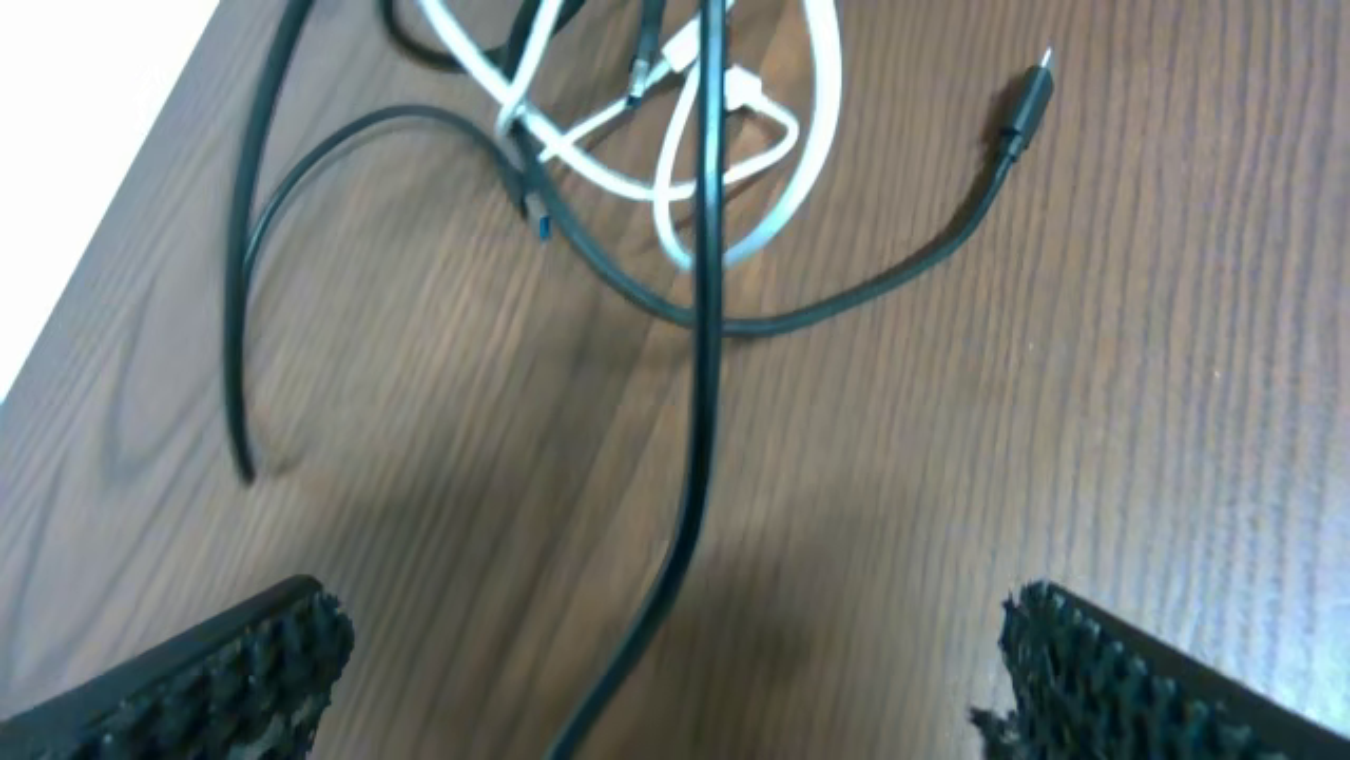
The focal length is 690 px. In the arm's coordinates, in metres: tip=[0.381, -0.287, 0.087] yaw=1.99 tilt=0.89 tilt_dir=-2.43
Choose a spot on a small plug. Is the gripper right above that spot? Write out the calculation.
Small plug: pixel (1019, 127)
Where the gripper would land: (795, 638)
Error right in the picture: about 0.075 m
Error up in the picture: about 0.135 m
Picture right, in the arm's axes = (cos(yaw), sin(yaw)) = (cos(1.99), sin(1.99)) = (-0.407, 0.913)
Picture up, in the arm's axes = (-sin(yaw), cos(yaw)) = (-0.913, -0.407)
Move = error right * picture right + error up * picture up = 0.075 * (-0.407, 0.913) + 0.135 * (-0.913, -0.407) = (-0.154, 0.014) m
Target = tip + move = (0.381, -0.287) + (-0.154, 0.014) = (0.227, -0.273) m
Length of the move = sqrt((-0.154)^2 + 0.014^2) = 0.155 m
Lined up (within 0.02 m)? 0.155 >= 0.02, so no
